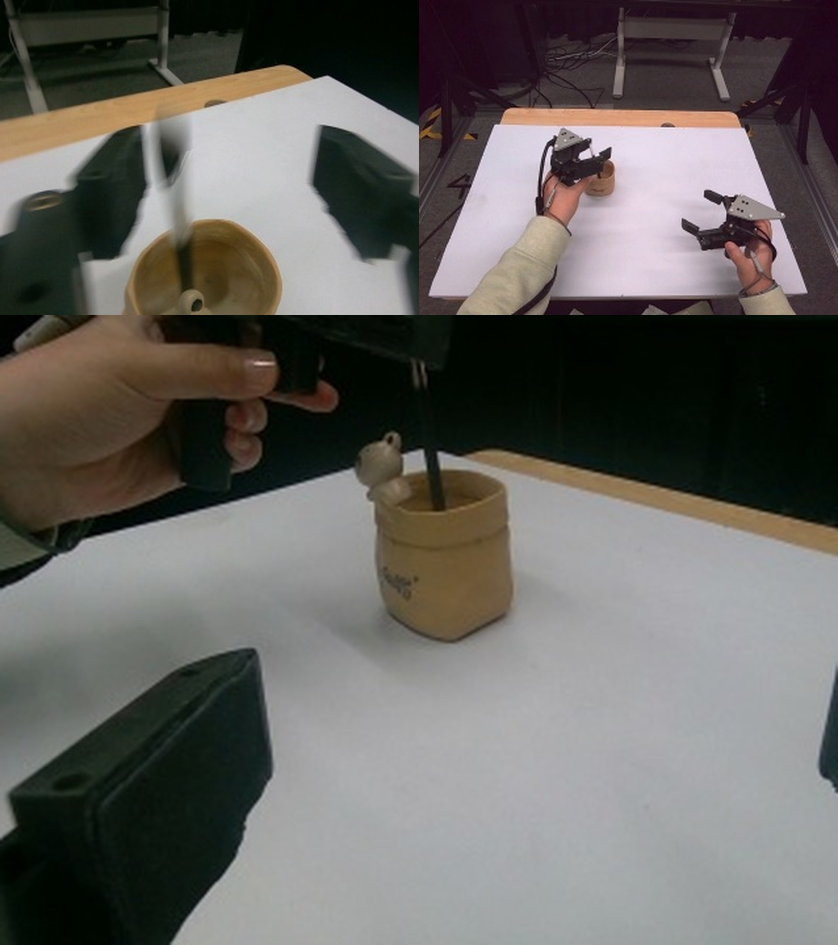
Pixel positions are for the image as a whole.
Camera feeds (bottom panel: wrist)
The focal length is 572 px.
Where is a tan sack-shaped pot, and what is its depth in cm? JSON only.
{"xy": [448, 573], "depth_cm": 30.5}
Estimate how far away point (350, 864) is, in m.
0.204
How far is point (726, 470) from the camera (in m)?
1.529
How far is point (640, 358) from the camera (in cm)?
144.8
